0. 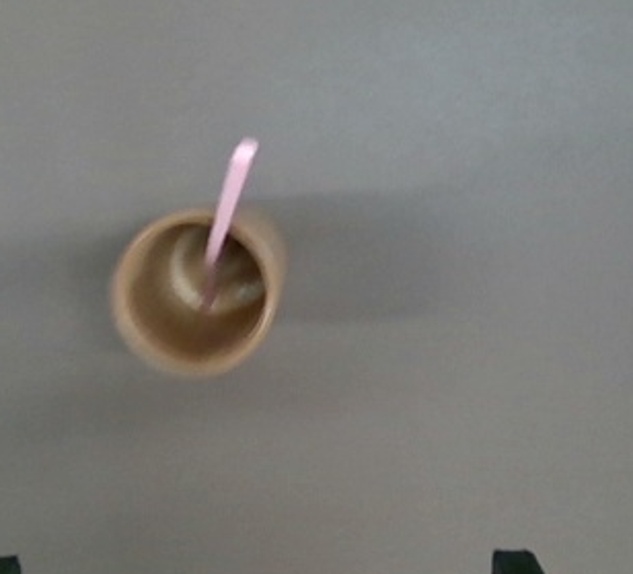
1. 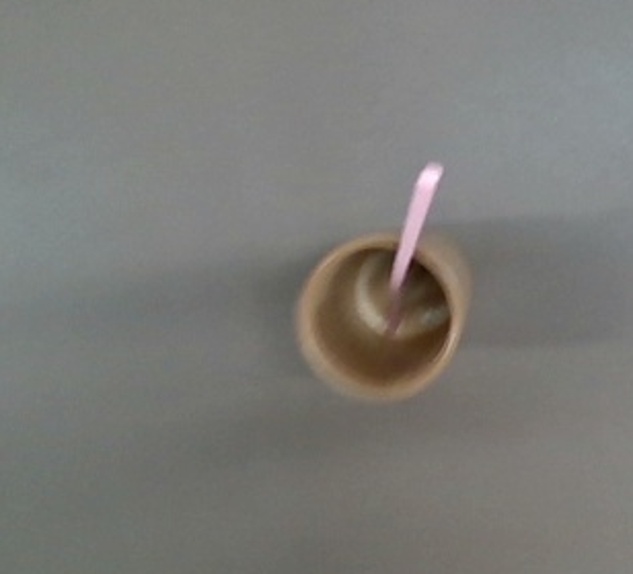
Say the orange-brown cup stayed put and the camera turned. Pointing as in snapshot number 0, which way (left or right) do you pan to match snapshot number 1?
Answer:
Left
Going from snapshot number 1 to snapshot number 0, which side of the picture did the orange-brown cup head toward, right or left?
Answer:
Left
